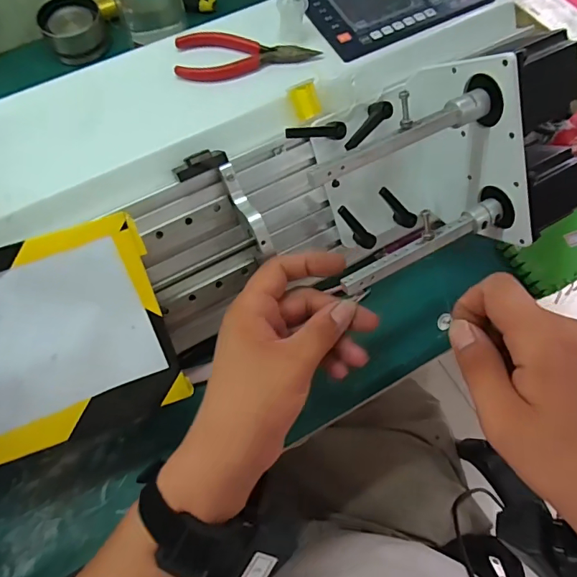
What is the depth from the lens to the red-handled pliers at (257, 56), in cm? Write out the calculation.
Opposite edges: (177, 49), (315, 50)
Real size parallel to the image plane: about 11.9 cm
Size in the image = sqrt((315 - 177)^2 + (50 - 49)^2) = 138 px
Focal length: about 440 px
Distance from the camera = focal length * real size / size in the image = 440 * 11.9 / 138 = 37.9 cm
